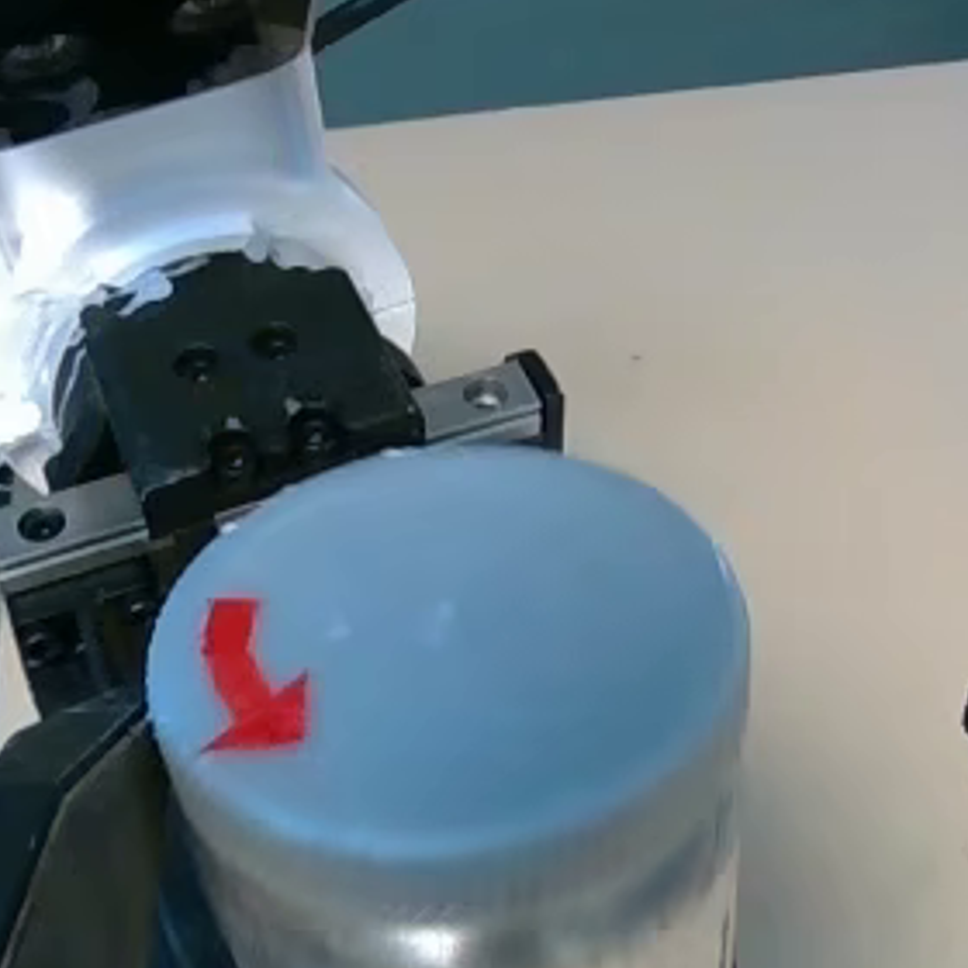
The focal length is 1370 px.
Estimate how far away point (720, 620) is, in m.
0.115
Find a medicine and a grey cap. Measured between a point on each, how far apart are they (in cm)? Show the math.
Medicine: pixel (447, 679), depth ≈ 11.3 cm
Grey cap: pixel (509, 627), depth ≈ 11.7 cm
Difference across the image ≈ 0.7 cm
Depth difference = 11.7 − 11.3 = 0.4 cm
Total distance = √(difference across the image² + depth difference²) = √(0.7² + 0.4²) = 0.8 cm
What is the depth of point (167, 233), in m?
0.195
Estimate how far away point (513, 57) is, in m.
1.303
